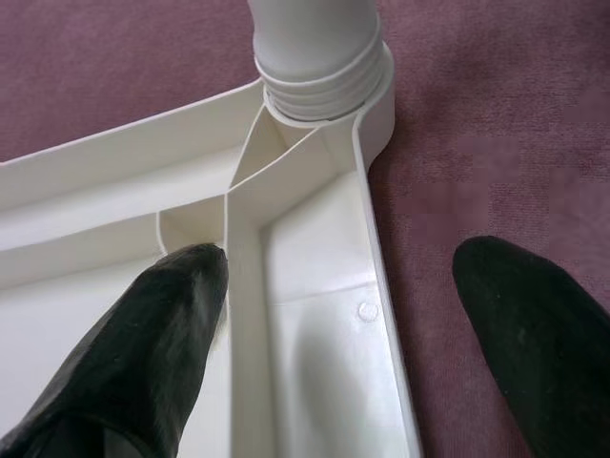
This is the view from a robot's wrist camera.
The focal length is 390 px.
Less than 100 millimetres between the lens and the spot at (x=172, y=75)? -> nope
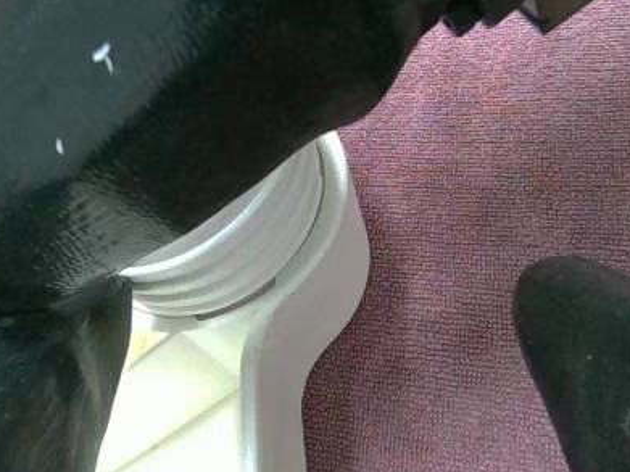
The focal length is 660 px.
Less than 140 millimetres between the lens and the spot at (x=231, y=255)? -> yep
